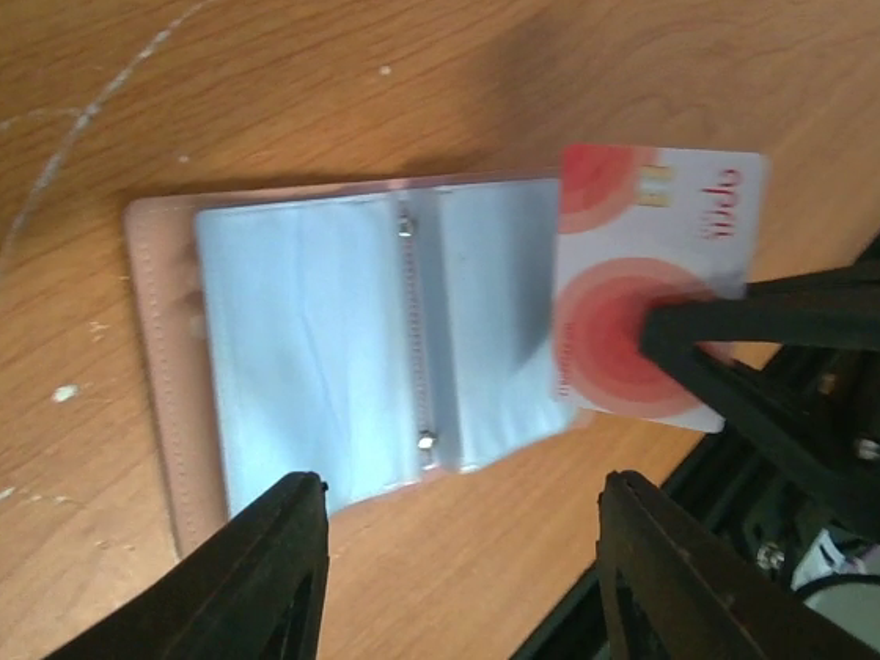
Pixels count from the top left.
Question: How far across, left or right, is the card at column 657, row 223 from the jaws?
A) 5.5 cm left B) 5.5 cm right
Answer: B

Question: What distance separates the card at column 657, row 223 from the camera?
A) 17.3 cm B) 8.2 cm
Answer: A

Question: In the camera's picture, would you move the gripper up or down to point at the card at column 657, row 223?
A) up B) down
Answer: A

